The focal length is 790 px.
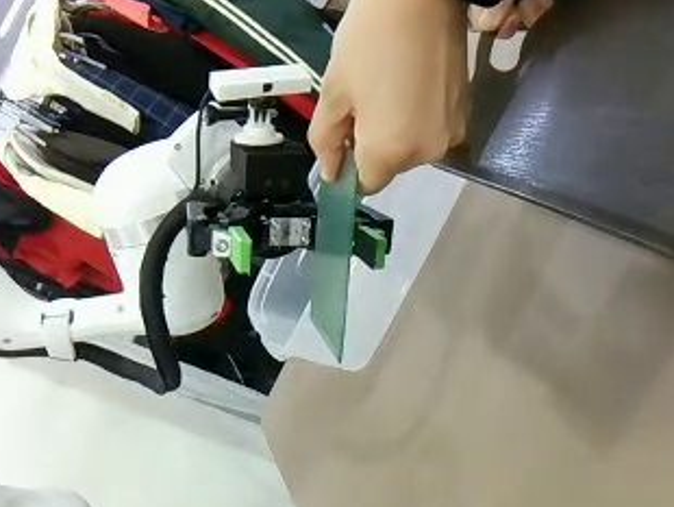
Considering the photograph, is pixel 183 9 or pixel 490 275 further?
pixel 183 9

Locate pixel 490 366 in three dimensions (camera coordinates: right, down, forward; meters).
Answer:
(0.130, 0.095, 0.654)

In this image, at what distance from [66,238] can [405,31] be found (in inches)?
70.00

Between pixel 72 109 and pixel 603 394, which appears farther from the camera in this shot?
pixel 72 109

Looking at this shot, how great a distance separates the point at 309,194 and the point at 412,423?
24.9cm

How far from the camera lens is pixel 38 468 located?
74.91 inches

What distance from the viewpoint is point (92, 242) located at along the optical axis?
2.037 meters

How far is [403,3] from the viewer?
1.348ft

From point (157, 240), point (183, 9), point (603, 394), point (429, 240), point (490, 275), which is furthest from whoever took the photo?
point (183, 9)

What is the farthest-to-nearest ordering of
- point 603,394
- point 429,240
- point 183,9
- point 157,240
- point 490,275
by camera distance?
point 183,9, point 429,240, point 490,275, point 157,240, point 603,394

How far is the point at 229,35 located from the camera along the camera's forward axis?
179.6cm

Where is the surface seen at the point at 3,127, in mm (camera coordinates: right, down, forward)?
(-891, -349, 1963)

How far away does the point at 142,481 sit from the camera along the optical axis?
6.602 feet

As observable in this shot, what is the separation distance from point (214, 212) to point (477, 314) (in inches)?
10.49

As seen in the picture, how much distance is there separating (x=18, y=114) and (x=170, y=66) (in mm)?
462

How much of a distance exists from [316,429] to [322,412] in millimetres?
22

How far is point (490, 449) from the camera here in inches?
23.80

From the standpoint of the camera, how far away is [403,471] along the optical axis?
2.294 ft

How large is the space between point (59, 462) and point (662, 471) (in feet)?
5.898

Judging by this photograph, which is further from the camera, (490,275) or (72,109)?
(72,109)

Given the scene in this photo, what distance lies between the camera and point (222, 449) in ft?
6.904

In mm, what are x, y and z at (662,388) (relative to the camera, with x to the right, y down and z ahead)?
(210, 85, 472)

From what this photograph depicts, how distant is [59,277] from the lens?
81.83 inches
